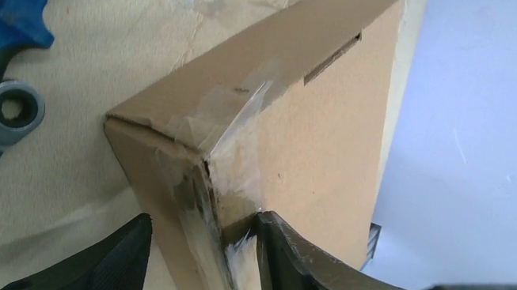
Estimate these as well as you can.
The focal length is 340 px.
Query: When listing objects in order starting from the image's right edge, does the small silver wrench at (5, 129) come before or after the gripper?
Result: after
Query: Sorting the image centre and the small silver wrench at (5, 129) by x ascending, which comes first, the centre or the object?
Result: the object
